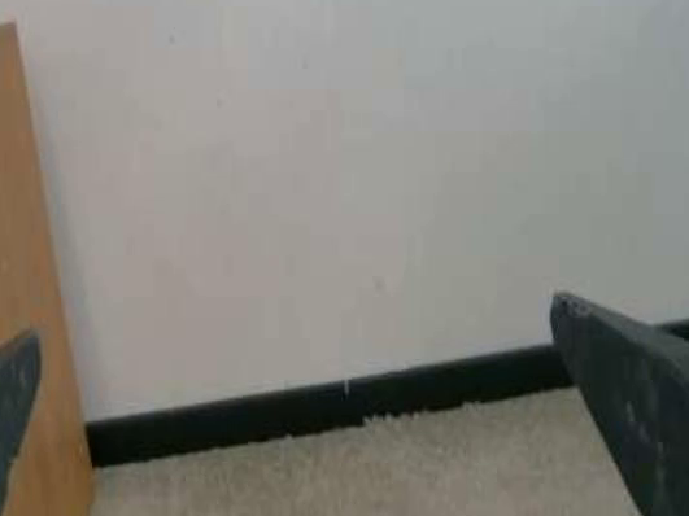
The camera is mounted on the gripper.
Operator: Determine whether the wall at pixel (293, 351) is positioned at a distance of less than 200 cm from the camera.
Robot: Yes
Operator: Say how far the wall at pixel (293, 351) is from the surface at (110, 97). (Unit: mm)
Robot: They're about 350 mm apart.
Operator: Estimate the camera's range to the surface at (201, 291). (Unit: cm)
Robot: Estimated at 81.9 cm.
